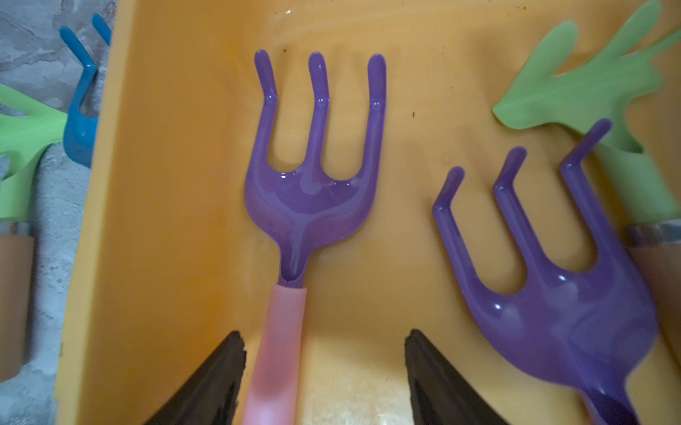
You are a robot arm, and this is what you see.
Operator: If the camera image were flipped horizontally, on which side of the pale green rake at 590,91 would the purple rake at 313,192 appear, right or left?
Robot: Right.
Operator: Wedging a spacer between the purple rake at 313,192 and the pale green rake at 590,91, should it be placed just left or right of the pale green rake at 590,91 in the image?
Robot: Left.
